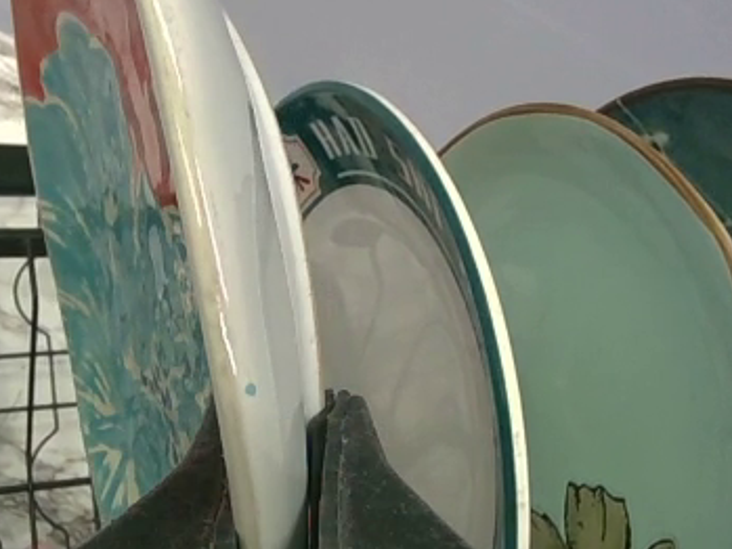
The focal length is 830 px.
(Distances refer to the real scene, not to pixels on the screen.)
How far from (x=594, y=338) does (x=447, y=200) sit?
97 mm

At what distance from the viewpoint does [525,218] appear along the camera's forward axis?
0.265 m

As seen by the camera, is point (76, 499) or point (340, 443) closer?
point (340, 443)

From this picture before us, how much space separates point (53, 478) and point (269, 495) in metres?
0.441

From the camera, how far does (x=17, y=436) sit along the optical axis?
1.612ft

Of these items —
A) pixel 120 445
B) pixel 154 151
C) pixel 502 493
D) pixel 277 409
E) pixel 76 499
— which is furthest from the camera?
pixel 76 499

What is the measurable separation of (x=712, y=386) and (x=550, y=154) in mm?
86

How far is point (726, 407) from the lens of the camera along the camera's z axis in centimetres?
20.2

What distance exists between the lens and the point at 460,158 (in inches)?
11.57

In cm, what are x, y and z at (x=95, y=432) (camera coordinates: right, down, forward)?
(-8.7, 5.1, 26.0)

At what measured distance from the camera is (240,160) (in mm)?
90

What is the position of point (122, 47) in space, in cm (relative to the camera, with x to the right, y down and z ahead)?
(-5.5, -5.2, 18.6)

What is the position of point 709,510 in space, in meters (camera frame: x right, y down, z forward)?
(0.087, 0.060, 0.209)

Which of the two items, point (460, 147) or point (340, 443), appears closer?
point (340, 443)

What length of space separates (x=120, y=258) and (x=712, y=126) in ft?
0.635

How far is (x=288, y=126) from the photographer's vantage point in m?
0.254

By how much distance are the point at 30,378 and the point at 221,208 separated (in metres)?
0.471

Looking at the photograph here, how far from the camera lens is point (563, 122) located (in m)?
0.249

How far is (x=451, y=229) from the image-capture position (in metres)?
0.169

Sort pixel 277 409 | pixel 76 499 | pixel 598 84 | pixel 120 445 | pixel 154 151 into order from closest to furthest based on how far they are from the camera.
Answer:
pixel 277 409 < pixel 154 151 < pixel 120 445 < pixel 76 499 < pixel 598 84

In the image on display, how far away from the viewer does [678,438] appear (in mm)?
219

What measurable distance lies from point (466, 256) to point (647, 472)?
10.8 centimetres

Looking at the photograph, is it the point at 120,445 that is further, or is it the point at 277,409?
the point at 120,445
